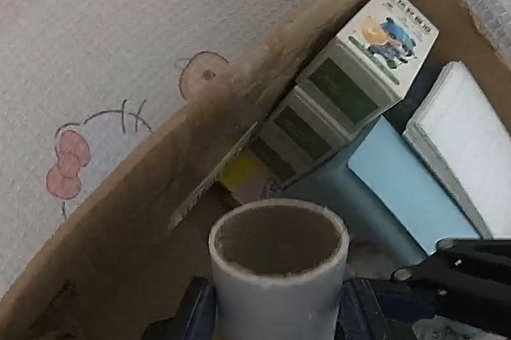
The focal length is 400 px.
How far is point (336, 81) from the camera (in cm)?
20.9
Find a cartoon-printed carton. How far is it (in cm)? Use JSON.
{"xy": [369, 66], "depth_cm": 19.3}
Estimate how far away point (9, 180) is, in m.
0.236
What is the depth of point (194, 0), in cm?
32.9
